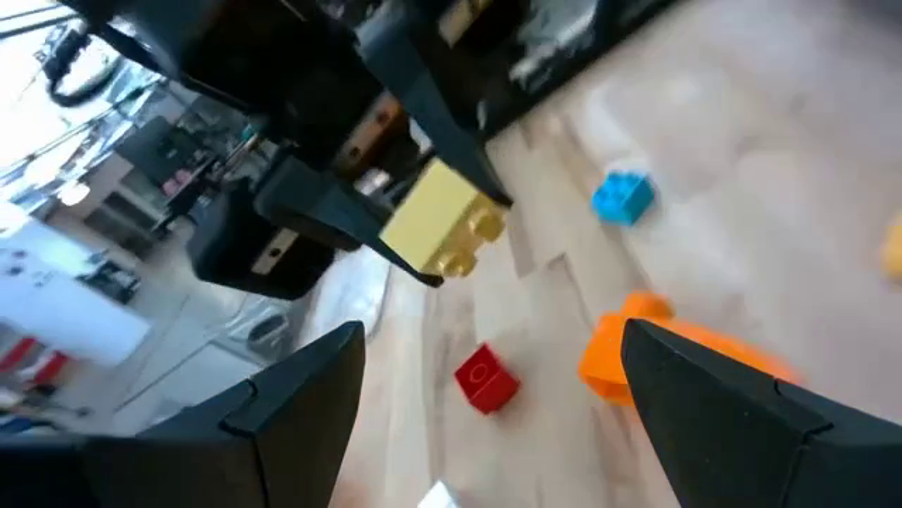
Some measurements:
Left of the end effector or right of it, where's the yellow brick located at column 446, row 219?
left

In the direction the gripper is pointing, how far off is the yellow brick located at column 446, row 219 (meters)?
0.042

